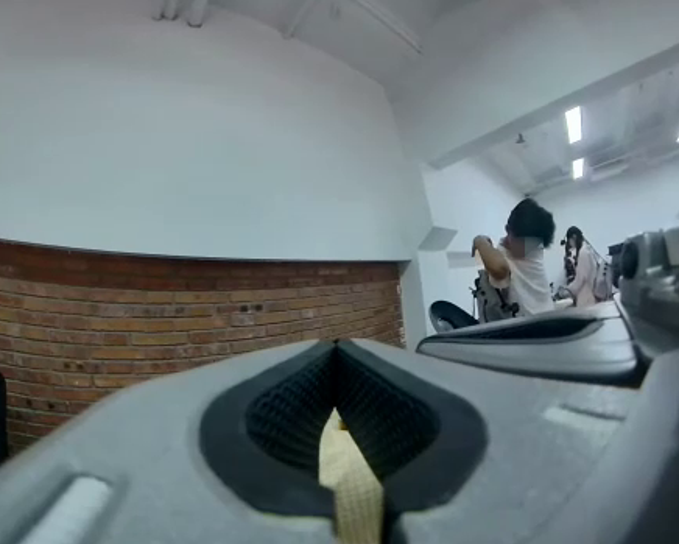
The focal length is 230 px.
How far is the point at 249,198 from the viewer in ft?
3.38

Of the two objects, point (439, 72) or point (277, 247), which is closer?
point (277, 247)

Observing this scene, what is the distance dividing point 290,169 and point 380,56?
1.46 meters

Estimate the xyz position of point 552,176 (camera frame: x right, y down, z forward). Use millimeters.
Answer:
(4842, -1913, 3938)

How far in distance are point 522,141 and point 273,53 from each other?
3.36 meters

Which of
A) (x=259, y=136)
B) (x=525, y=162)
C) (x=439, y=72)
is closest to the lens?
(x=259, y=136)

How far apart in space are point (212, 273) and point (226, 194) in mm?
377

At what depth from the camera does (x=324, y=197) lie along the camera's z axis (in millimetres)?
1293

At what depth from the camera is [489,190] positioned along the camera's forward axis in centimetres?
310.2

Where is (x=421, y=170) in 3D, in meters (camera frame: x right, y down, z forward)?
(0.611, -0.731, 1.567)

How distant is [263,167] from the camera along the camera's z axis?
42.35 inches

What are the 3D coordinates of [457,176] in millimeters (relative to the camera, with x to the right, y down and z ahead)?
(1384, -1065, 2412)

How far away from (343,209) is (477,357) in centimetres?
134.0

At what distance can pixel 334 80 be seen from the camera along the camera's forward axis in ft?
4.68

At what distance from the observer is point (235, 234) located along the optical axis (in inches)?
38.80

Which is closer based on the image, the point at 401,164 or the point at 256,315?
the point at 256,315

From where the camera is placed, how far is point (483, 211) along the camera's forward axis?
277.7 centimetres

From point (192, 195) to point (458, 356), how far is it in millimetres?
1090

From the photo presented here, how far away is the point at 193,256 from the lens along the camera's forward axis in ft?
2.89

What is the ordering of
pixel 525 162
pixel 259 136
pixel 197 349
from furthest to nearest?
pixel 525 162
pixel 259 136
pixel 197 349

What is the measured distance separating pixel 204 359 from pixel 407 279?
54.82 inches

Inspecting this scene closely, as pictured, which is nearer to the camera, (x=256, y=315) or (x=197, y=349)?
(x=197, y=349)

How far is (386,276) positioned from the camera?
1.73 meters
